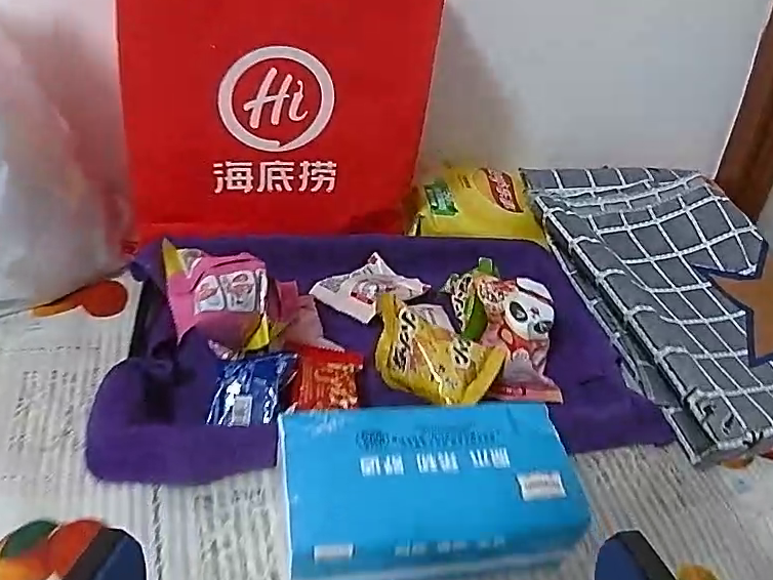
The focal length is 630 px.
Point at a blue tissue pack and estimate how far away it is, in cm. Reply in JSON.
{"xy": [390, 494], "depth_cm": 30.1}
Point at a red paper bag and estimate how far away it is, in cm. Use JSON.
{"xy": [276, 58], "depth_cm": 40.6}
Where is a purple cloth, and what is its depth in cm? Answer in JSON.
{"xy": [145, 433], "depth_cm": 34.1}
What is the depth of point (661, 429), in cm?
42.7
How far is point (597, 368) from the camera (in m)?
0.432
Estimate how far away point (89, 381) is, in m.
0.414
